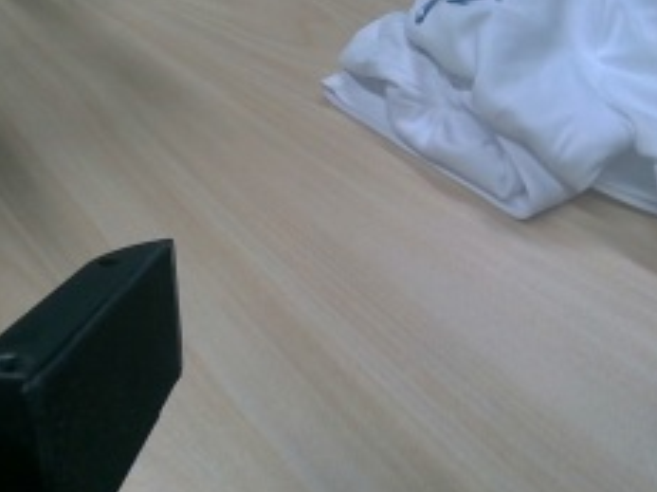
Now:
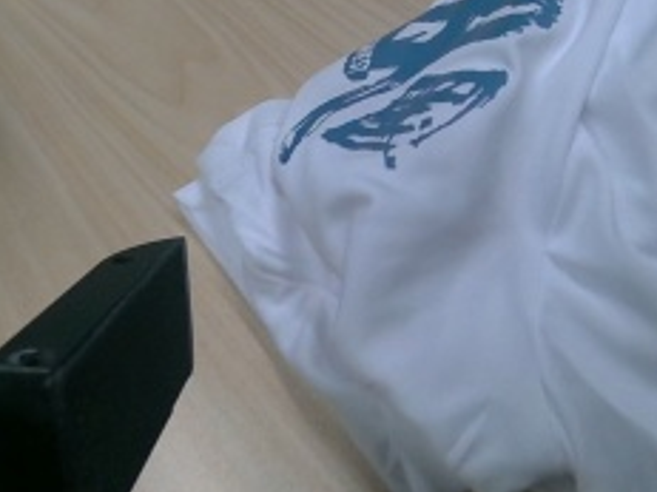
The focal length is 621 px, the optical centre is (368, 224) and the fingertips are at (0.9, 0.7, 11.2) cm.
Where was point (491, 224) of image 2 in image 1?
[560, 42]
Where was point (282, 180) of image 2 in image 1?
[419, 35]
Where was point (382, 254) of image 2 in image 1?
[501, 40]
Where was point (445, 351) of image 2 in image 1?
[545, 90]
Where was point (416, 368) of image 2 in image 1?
[529, 99]
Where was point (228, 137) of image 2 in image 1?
[365, 36]
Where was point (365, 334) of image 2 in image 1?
[495, 84]
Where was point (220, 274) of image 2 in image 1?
[363, 128]
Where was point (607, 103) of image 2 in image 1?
out of view
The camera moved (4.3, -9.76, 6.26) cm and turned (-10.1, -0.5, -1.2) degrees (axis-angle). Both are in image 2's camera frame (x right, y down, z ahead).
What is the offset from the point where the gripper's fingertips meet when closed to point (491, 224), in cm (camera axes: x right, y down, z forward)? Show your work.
Same point in image 1: (560, 42)
Lens distortion: small
Without the rotation = (560, 42) rotated by (10.1, 0.5, 1.2) degrees = (585, -81)
Shift in y = -81 - 224 = -305 px
Pixels from centre = -81 - 224 = -305 px
Depth = (focal length * move down - pixels from centre * move ahead) / shift = (621 * (-9.76) - (-305) * 6.26) / (-305) = (-6060.96 - (-1909.3)) / (-305) = -4151.66 / (-305) = 13.6 cm
Right of the camera = (x - centre x) * depth / focal length = (491 - 368) * 13.6 / 621 = 2.7 cm
Down from the camera = (y - centre y) * depth / focal length = (224 - 224) * 13.6 / 621 = 0.0 cm
From the fingertips = (right, down, depth) - fingertips = (2.7, 0.0, 13.6) - (0.9, 0.7, 11.2) = (1.8, -0.7, 2.4) cm
Between the fingers? no
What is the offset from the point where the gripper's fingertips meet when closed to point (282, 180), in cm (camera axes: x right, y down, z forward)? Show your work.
Same point in image 1: (419, 35)
Lens distortion: small
Without the rotation = (419, 35) rotated by (10.1, 0.5, 1.2) degrees = (434, -92)
Shift in y = -92 - 180 = -272 px
Pixels from centre = -92 - 224 = -316 px
Depth = (focal length * move down - pixels from centre * move ahead) / shift = (621 * (-9.76) - (-316) * 6.26) / (-272) = (-6060.96 - (-1978.16)) / (-272) = -4082.8 / (-272) = 15.0 cm
Right of the camera = (x - centre x) * depth / focal length = (282 - 368) * 15.0 / 621 = -2.1 cm
Down from the camera = (y - centre y) * depth / focal length = (180 - 224) * 15.0 / 621 = -1.1 cm
From the fingertips = (right, down, depth) - fingertips = (-2.1, -1.1, 15.0) - (0.9, 0.7, 11.2) = (-3.0, -1.8, 3.8) cm
Between the fingers? no
